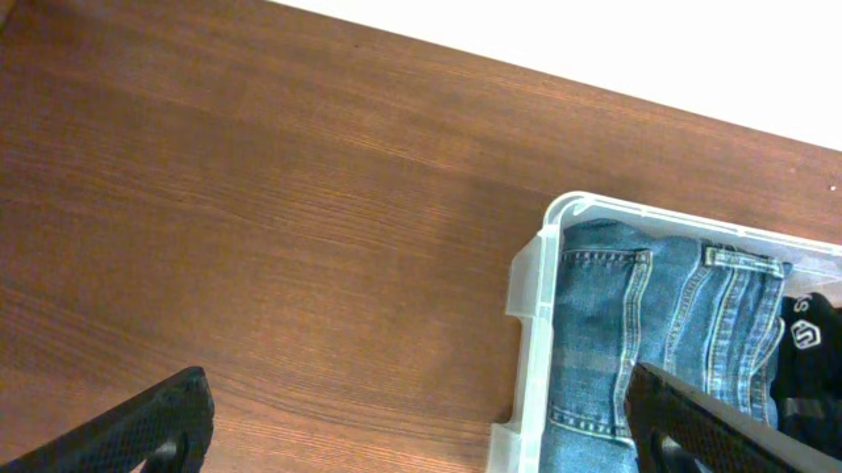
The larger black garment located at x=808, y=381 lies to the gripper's right.
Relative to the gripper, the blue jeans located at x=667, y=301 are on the right.
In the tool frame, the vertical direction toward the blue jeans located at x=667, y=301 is down.
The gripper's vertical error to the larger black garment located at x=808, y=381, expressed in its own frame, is 18.2 centimetres down.
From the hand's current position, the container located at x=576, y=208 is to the right.
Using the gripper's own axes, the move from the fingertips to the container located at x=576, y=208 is 11.8 centimetres right, 5.1 centimetres down and 23.2 centimetres forward.
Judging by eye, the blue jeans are 32.6 centimetres from the camera.
